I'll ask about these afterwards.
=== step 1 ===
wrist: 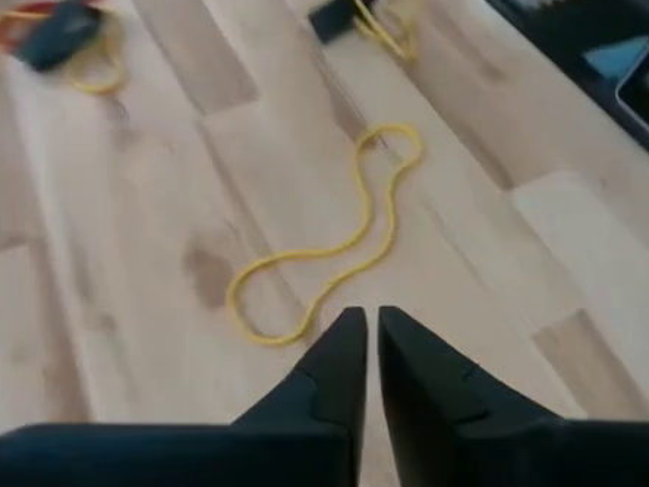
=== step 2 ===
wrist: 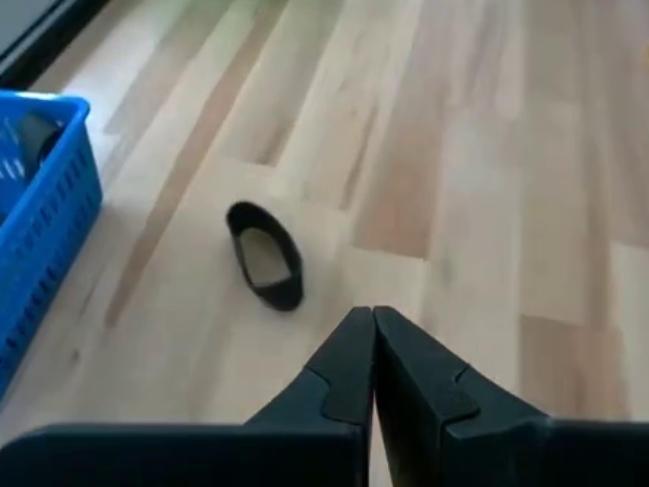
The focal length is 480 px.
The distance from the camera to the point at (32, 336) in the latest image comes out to 21.4 cm.
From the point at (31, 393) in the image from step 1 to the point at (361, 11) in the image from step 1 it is 28.4 cm.
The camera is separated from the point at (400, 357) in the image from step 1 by 8.0 cm.
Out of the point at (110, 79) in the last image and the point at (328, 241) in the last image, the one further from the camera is the point at (110, 79) in the last image.
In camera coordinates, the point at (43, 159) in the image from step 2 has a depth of 21.5 cm.
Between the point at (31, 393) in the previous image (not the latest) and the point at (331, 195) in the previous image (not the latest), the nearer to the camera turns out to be the point at (31, 393) in the previous image (not the latest).
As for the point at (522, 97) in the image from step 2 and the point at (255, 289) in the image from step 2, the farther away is the point at (522, 97) in the image from step 2.
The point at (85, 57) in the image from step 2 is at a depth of 33.7 cm.
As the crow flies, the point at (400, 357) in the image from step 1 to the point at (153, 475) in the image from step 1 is 5.2 cm.
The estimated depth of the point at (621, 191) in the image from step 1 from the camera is 25.4 cm.
